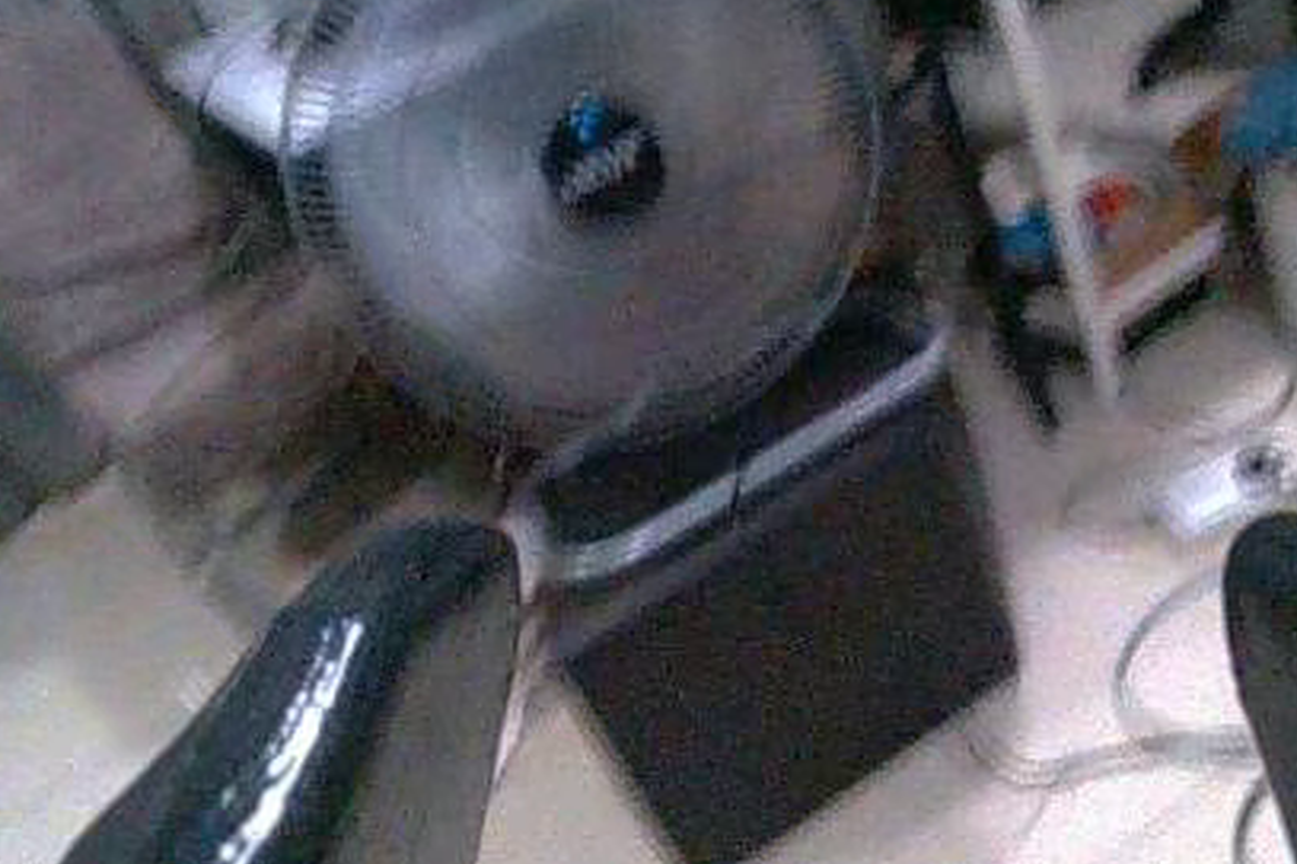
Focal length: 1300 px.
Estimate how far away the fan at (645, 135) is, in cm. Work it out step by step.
Actual size: about 43.6 cm
Opposite edges: (285, 135), (877, 135)
Size in the image = 877 - 285 = 592 px
Depth = focal length * actual size / size in the image = 1300 * 43.6 / 592 = 95.7 cm
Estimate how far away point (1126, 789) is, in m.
1.036
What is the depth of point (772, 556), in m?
1.005
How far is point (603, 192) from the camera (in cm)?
92.7
